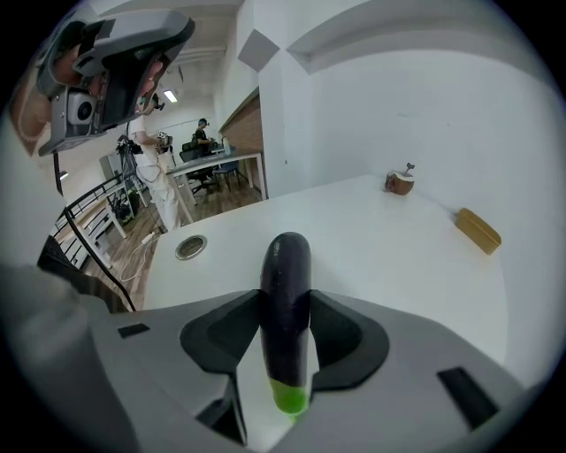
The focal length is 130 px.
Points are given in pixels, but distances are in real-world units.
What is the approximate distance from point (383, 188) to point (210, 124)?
6.896 metres

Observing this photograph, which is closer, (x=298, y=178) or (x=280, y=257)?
(x=280, y=257)

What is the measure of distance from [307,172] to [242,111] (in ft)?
7.005

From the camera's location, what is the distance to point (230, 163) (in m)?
2.653

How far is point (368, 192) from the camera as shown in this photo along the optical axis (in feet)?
1.324

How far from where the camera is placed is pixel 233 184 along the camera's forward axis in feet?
10.064

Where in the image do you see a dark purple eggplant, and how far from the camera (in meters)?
[286, 265], 0.106 meters

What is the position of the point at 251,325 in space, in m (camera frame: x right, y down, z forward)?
(-0.027, 0.079, 0.089)

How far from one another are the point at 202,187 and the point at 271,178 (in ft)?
8.353

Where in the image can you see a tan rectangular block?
[477,229]

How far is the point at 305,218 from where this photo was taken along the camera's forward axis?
29.5cm

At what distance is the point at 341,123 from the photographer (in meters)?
0.592

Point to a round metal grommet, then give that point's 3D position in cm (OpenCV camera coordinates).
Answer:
(190, 248), at (-18.7, 4.6, 22.8)

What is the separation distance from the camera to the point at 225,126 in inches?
147.61

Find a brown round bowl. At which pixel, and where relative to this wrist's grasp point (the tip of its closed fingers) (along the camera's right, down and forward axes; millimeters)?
(400,183), offset (397, -194, 254)

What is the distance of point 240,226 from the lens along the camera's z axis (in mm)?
281

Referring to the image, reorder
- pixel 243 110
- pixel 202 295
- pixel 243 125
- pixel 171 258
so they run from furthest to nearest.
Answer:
pixel 243 125
pixel 243 110
pixel 171 258
pixel 202 295

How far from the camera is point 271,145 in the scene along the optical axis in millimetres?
996

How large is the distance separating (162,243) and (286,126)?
903mm

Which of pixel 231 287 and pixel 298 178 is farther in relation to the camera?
pixel 298 178

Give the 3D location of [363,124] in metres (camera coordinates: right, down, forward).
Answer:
(0.374, -0.480, 0.492)
